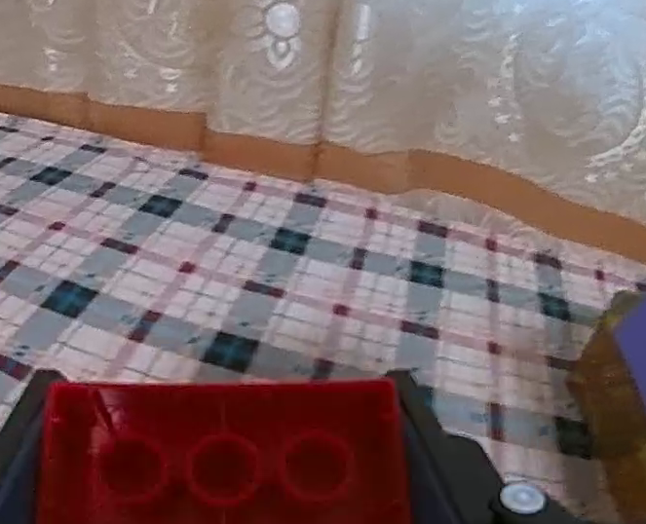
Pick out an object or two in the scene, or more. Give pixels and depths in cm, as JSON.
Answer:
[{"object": "red brick", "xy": [222, 473], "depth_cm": 9.6}]

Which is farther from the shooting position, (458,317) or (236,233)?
(236,233)

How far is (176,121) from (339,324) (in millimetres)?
217

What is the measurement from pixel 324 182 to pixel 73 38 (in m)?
0.218

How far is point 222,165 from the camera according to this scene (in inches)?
16.63

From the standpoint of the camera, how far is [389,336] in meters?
0.297

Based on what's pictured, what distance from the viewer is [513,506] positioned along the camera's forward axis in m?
0.079

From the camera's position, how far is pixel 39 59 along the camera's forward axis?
40.6 cm

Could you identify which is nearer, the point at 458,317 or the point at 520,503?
the point at 520,503

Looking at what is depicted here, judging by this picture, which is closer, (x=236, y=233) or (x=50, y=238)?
(x=50, y=238)

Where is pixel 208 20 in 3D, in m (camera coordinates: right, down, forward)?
(-0.075, -0.165, 0.379)

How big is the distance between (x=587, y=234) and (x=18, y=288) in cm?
37.7

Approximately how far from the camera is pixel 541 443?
0.252 m

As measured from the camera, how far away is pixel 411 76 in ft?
1.250

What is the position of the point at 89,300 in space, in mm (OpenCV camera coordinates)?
(-112, 19, 271)

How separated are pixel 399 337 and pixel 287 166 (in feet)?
0.561

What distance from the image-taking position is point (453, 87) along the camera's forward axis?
0.394 m

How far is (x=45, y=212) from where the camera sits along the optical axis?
0.326 meters
